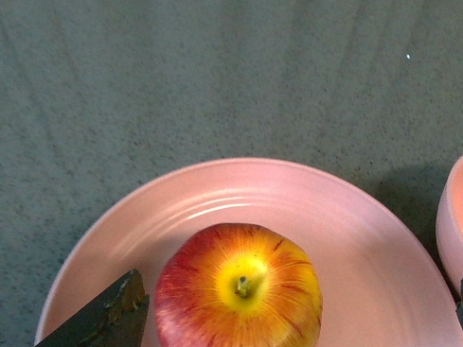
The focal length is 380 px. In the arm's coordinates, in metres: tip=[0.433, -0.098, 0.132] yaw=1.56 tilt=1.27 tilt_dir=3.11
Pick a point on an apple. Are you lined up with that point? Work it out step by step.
Apple: pixel (240, 313)
Spot straight below the gripper: (275, 333)
Offset right in the image ≈ -0.013 m
Offset up in the image ≈ 0.006 m
Image right, in the arm's axes = (cos(yaw), sin(yaw)) = (cos(1.56), sin(1.56)) = (0.011, 1.000)
Image up, in the arm's axes = (-sin(yaw), cos(yaw)) = (-1.000, 0.011)
Move = offset right × image right + offset up × image up = -0.013 × (0.011, 1.000) + 0.006 × (-1.000, 0.011) = (-0.006, -0.013) m
New position = tip + move = (0.433, -0.098) + (-0.006, -0.013) = (0.427, -0.111) m
Length of the move = √((-0.006)² + (-0.013)²) = 0.014 m
Lined up (within 0.02 m)? 0.014 < 0.02, so yes
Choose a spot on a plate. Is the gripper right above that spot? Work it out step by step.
Plate: pixel (376, 295)
Spot straight below the gripper: (275, 333)
Offset right in the image ≈ 0.064 m
Offset up in the image ≈ 0.049 m
Image right, in the arm's axes = (cos(yaw), sin(yaw)) = (cos(1.56), sin(1.56)) = (0.011, 1.000)
Image up, in the arm's axes = (-sin(yaw), cos(yaw)) = (-1.000, 0.011)
Move = offset right × image right + offset up × image up = 0.064 × (0.011, 1.000) + 0.049 × (-1.000, 0.011) = (-0.048, 0.065) m
New position = tip + move = (0.433, -0.098) + (-0.048, 0.065) = (0.385, -0.033) m
Length of the move = √((-0.048)² + 0.065²) = 0.081 m
Lined up (within 0.02 m)? 0.081 ≥ 0.02, so no
